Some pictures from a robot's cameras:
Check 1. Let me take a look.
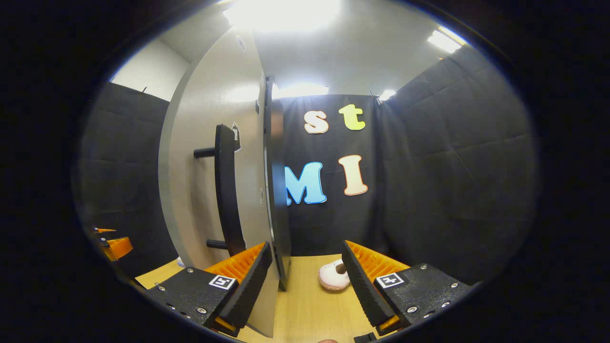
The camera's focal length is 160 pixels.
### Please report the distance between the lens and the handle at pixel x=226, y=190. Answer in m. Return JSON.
{"estimate_m": 0.120}

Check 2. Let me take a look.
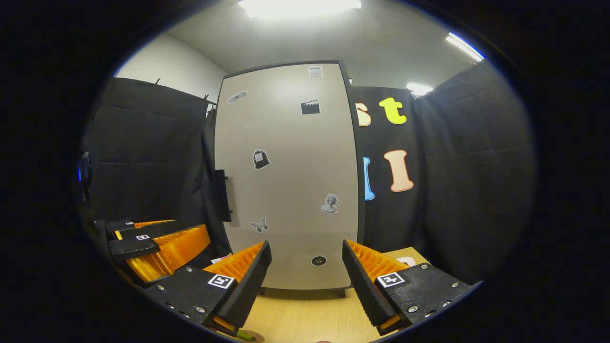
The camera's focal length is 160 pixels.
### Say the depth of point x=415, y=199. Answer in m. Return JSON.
{"estimate_m": 0.785}

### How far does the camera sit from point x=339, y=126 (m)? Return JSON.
{"estimate_m": 0.327}

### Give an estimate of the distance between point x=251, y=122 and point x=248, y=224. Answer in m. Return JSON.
{"estimate_m": 0.281}

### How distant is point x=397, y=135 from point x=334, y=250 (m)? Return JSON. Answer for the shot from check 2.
{"estimate_m": 0.930}

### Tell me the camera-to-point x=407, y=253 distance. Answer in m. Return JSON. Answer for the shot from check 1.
{"estimate_m": 0.672}

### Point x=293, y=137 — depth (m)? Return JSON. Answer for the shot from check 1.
{"estimate_m": 1.010}

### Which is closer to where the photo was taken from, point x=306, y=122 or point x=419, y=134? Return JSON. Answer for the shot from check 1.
{"estimate": "point x=419, y=134"}

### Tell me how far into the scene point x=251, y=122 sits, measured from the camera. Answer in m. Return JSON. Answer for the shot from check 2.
{"estimate_m": 0.330}

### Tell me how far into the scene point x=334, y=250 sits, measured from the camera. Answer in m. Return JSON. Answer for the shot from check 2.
{"estimate_m": 0.337}

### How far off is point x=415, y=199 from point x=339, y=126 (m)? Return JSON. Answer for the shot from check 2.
{"estimate_m": 0.835}

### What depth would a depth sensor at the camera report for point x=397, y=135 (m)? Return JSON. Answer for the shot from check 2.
{"estimate_m": 0.868}

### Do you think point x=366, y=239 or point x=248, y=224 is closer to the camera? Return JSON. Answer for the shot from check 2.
{"estimate": "point x=248, y=224"}

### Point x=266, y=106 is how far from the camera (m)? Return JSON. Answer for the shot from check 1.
{"estimate_m": 0.415}

